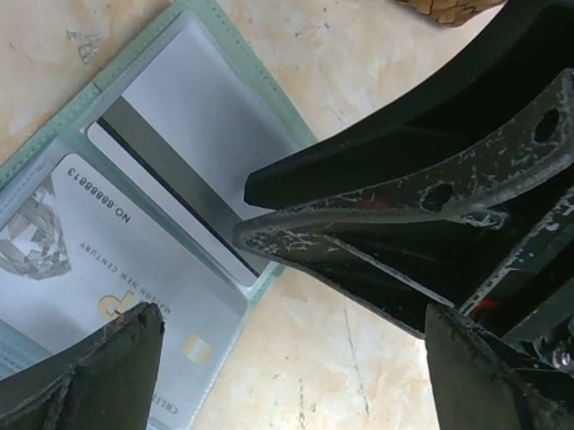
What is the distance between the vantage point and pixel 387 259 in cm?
17.3

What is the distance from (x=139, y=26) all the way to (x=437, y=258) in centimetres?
13.7

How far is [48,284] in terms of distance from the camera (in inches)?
6.53

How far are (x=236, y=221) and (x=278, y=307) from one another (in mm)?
48

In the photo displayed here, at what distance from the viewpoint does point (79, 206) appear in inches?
6.86

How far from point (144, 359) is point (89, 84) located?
0.353ft

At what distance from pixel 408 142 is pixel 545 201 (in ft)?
0.17

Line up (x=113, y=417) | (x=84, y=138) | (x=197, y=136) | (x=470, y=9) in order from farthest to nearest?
(x=470, y=9)
(x=197, y=136)
(x=84, y=138)
(x=113, y=417)

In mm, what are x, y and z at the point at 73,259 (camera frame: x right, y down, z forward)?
(-67, 14, 172)

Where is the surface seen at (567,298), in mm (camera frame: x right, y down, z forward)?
(77, 23, 148)

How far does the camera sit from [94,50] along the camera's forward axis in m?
0.20

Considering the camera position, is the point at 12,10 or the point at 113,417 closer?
the point at 113,417

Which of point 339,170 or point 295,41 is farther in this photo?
point 295,41

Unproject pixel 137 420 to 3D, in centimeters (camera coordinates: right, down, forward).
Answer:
(-3.4, 4.7, 12.4)

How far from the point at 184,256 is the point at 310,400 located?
96mm

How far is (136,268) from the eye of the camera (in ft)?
0.61

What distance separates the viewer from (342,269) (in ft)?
0.62

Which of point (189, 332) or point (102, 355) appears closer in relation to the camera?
point (102, 355)

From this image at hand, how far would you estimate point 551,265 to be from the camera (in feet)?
0.48

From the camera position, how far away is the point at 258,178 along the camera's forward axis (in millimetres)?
203

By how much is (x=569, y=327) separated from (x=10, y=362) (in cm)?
34.6

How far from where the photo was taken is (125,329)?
0.398 ft

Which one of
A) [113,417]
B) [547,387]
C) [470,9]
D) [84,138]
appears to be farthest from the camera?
[470,9]
